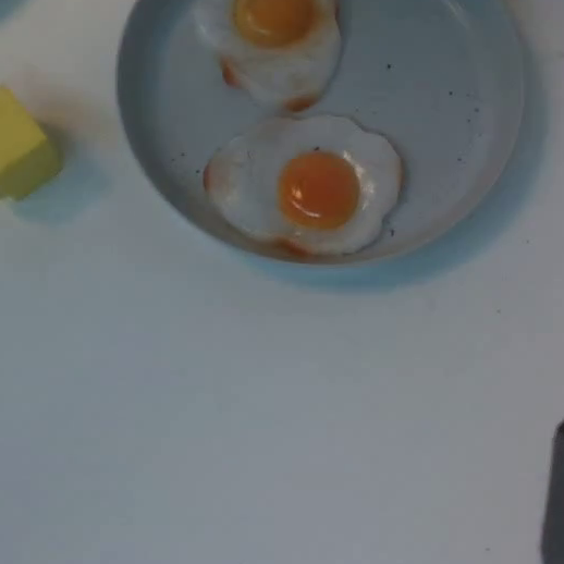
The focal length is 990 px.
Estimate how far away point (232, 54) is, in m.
0.468
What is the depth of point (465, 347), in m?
0.431
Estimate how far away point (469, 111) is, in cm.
46.3
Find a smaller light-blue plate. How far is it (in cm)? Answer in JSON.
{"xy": [429, 75], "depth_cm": 47.0}
